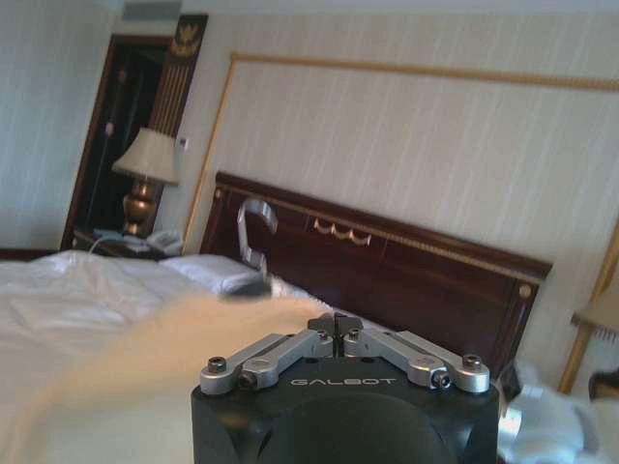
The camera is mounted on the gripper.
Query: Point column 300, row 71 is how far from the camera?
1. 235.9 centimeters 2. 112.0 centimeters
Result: 1
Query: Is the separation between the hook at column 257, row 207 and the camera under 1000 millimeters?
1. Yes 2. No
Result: 2
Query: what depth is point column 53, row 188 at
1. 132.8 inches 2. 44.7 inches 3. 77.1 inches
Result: 1
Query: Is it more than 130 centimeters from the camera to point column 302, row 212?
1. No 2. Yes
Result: 2
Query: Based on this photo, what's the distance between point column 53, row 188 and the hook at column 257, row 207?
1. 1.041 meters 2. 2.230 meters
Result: 2
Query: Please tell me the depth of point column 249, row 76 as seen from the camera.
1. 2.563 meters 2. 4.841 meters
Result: 1
